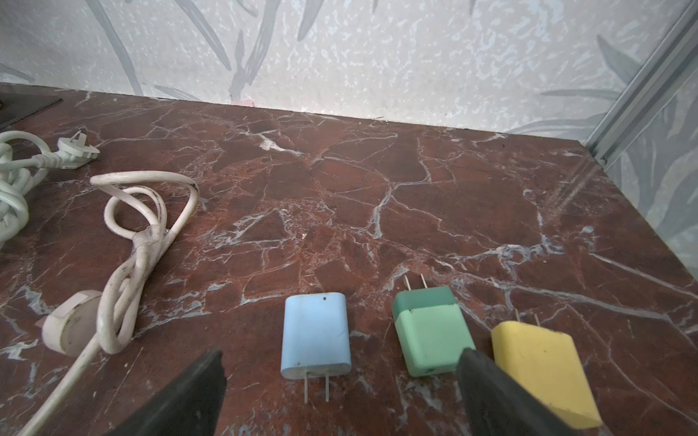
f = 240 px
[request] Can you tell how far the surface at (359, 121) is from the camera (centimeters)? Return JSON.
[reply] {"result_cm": 38.5}
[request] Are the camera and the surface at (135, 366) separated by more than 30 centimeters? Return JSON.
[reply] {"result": false}
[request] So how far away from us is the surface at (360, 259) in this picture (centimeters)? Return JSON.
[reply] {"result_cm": 22.1}
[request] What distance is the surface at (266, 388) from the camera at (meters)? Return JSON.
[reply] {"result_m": 0.157}
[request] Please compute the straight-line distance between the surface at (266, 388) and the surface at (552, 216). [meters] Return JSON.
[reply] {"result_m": 0.306}
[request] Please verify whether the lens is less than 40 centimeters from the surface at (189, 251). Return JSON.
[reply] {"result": true}
